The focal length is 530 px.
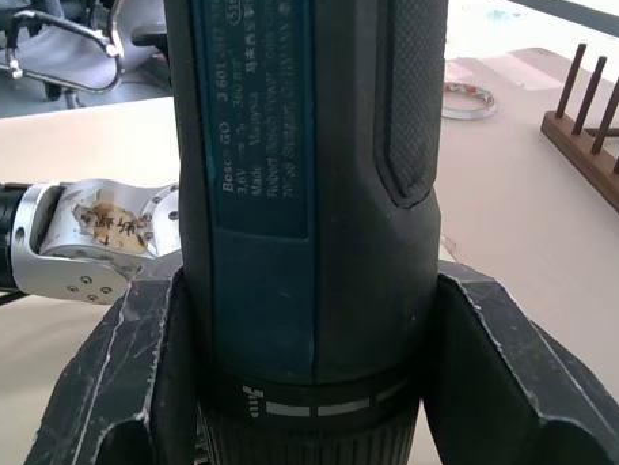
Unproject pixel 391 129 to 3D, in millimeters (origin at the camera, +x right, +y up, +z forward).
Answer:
(10, 12, 64)

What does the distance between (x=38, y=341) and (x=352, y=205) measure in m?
0.330

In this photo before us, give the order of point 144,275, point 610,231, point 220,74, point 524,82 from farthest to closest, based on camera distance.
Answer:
point 524,82, point 610,231, point 144,275, point 220,74

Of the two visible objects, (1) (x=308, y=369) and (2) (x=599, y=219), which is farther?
(2) (x=599, y=219)

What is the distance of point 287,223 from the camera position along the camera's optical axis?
66mm

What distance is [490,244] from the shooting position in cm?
44.7

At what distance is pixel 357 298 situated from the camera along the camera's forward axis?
70mm

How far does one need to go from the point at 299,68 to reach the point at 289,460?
5.7 cm

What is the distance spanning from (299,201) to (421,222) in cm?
1.8

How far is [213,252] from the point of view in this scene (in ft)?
0.230

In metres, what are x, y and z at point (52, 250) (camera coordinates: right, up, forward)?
(-0.128, -0.009, 0.256)

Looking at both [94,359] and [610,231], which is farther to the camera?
[610,231]

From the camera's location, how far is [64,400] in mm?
60

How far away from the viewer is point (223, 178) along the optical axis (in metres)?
0.066

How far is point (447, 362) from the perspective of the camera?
81mm

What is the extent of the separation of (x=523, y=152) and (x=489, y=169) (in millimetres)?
60

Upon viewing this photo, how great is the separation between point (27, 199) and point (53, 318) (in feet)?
0.385

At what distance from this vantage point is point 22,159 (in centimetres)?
51.4

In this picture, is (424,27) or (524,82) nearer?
(424,27)

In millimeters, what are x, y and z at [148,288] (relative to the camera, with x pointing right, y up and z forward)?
(-24, -8, 77)

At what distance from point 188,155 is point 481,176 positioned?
0.507m

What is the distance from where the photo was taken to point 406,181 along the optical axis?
67mm

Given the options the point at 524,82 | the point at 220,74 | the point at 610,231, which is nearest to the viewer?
the point at 220,74
